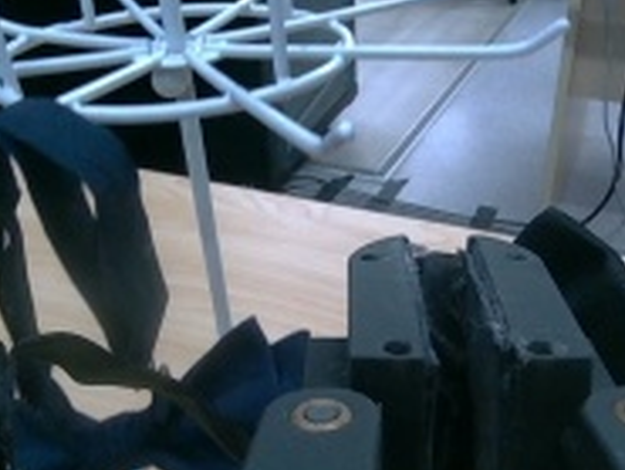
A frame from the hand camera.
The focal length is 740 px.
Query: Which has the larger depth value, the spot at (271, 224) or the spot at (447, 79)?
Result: The spot at (447, 79) is the more distant one.
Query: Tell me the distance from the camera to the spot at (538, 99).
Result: It's 220 cm away.
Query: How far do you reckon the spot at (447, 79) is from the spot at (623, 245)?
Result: My estimate is 100 cm.
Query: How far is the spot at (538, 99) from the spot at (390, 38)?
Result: That's roughly 73 cm.
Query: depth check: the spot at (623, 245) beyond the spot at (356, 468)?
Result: yes
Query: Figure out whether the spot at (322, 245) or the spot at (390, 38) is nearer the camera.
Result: That would be the spot at (322, 245).
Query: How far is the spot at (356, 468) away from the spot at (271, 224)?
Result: Roughly 45 cm.
